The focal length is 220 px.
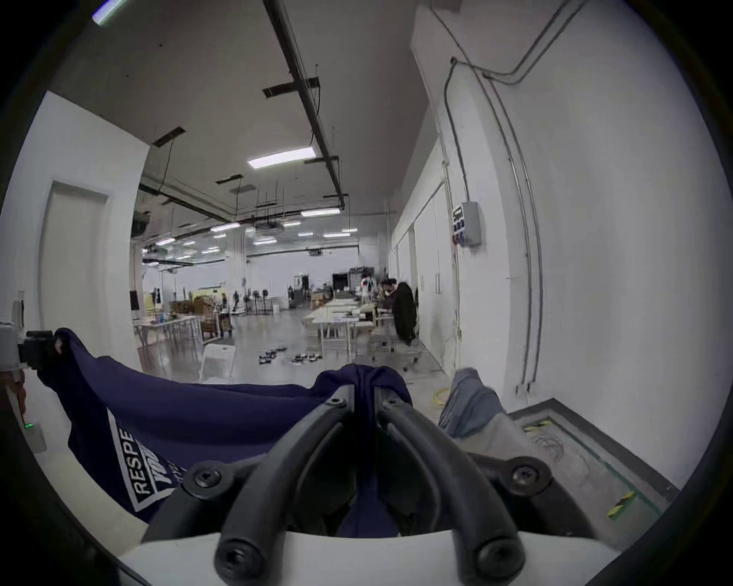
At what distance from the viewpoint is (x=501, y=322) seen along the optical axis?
1.271 m

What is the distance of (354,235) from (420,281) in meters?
2.752

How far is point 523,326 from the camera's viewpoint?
127.8 centimetres

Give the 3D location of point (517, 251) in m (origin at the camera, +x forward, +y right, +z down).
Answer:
(1.264, 1.049, -0.296)

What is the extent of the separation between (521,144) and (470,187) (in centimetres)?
61.3

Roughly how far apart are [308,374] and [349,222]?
3774 millimetres

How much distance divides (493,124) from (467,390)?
187.2cm

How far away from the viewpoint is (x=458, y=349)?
1.923 meters

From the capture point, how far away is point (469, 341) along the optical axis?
5.607 feet

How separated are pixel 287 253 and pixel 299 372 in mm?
3292

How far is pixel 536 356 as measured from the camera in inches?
50.26

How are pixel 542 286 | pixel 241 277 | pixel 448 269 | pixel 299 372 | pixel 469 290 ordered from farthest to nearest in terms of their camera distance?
1. pixel 241 277
2. pixel 299 372
3. pixel 448 269
4. pixel 469 290
5. pixel 542 286

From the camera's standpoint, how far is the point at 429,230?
2.554m

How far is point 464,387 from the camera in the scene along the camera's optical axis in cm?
62.4

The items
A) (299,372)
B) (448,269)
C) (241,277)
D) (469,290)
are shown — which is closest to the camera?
(469,290)

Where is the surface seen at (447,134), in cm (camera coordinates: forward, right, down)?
(164.8, 78.3, -154.4)

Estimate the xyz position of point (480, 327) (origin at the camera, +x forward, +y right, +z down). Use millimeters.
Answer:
(1526, 885, 263)

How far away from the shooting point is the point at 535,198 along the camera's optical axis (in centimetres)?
120.5

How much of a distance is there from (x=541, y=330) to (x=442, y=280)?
1203mm

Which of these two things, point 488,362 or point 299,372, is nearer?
point 488,362

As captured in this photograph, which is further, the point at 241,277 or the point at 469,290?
the point at 241,277

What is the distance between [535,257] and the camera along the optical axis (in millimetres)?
1254

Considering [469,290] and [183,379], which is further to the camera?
[183,379]
